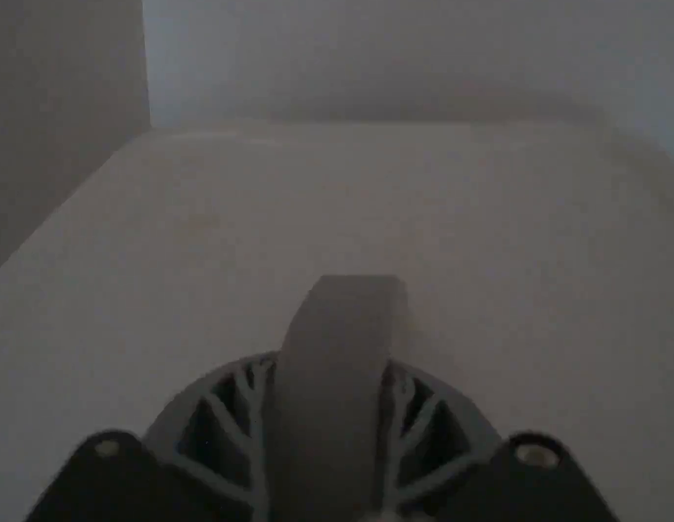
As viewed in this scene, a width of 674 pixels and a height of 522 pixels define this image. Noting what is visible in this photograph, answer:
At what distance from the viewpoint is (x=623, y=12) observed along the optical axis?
370 mm

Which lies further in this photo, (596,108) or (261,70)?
(261,70)

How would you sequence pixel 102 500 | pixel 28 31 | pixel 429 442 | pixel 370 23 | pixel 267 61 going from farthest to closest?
pixel 267 61 > pixel 370 23 > pixel 28 31 > pixel 429 442 > pixel 102 500

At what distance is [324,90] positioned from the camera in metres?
0.47

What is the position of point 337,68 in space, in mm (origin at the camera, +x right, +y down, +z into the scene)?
(0, -189, 453)

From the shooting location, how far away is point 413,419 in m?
0.10

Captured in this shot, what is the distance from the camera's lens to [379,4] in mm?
410

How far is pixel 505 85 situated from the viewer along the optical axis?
42.9 centimetres

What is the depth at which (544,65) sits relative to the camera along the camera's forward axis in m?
0.41

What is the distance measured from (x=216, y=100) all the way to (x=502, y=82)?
0.29 meters

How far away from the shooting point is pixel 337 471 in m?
0.10

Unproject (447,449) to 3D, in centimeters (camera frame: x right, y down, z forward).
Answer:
(2.1, 3.7, 9.3)

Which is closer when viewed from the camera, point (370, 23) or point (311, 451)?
point (311, 451)

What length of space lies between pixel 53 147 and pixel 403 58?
328mm

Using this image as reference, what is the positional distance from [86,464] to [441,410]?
0.07 metres

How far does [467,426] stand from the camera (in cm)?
9.1

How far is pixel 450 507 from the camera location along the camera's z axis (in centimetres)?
6.8

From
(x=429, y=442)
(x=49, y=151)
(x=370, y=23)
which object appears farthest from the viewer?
(x=370, y=23)

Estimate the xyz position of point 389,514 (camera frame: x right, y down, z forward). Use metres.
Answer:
(0.008, 0.037, 0.069)

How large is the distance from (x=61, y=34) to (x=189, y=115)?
0.560ft

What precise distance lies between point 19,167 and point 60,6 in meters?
0.14

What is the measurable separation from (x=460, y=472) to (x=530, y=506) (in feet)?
0.04
